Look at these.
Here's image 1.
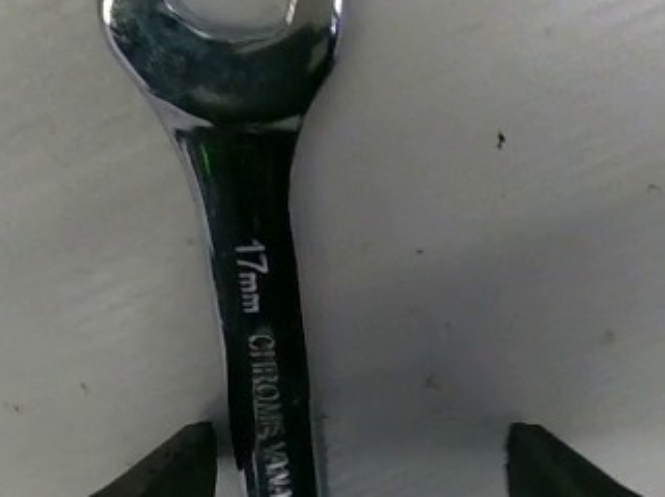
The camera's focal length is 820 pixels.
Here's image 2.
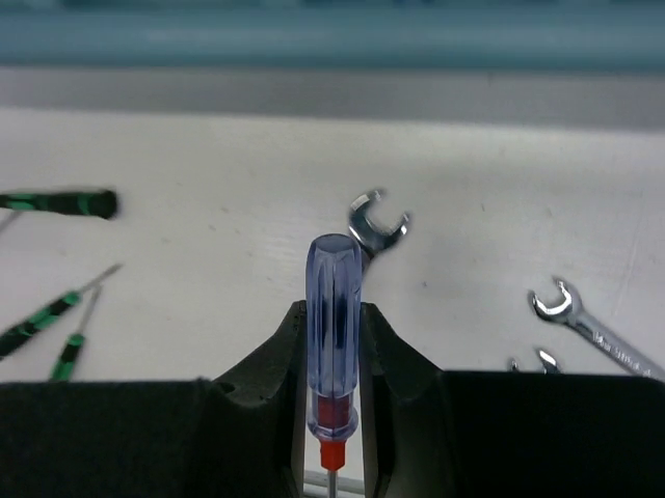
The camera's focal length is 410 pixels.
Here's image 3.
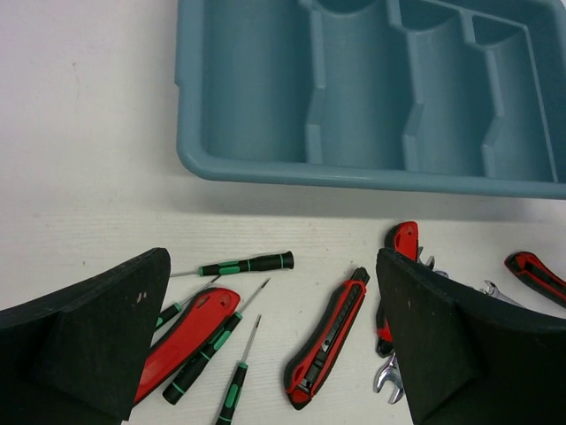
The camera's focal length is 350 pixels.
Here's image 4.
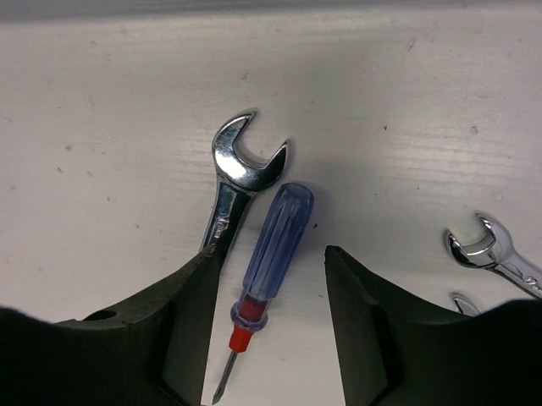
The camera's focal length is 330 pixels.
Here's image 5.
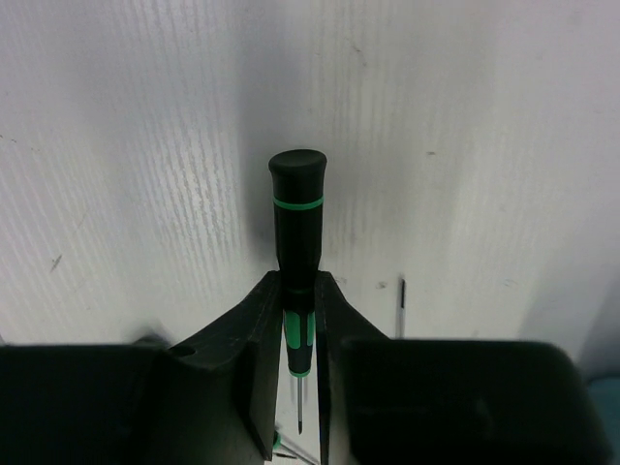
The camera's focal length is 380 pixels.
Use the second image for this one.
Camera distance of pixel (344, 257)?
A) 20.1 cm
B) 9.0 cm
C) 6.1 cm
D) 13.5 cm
D
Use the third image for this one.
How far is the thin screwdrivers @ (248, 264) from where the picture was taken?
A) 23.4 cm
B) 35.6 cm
B
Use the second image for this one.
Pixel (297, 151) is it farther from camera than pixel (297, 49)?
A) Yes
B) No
A
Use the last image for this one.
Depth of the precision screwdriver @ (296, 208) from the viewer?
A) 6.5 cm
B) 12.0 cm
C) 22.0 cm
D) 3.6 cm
B
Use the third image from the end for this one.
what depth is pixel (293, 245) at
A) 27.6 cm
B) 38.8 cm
B
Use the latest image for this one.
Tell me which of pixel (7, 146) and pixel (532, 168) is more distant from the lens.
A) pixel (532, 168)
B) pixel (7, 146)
A
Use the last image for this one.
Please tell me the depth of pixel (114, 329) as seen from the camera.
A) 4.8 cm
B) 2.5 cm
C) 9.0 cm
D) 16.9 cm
D
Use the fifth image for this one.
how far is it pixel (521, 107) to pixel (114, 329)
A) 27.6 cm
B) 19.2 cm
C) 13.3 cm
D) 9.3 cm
B
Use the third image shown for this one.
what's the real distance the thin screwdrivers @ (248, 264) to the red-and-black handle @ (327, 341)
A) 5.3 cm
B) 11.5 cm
B
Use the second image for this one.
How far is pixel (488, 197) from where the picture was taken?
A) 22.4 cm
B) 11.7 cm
A
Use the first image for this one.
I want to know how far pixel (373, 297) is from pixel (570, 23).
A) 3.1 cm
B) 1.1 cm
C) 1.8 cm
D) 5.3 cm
D
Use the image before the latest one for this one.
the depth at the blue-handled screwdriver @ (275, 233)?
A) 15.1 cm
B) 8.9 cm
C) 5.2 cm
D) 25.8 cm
A
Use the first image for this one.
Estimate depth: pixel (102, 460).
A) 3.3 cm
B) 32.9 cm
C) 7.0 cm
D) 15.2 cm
D
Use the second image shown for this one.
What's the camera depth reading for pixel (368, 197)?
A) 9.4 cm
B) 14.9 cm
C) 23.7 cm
C
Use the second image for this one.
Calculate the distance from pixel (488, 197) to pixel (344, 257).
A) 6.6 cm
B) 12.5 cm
B
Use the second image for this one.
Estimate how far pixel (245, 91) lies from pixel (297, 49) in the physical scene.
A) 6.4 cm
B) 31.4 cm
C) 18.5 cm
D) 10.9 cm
D
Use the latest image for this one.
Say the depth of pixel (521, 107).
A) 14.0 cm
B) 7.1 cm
A
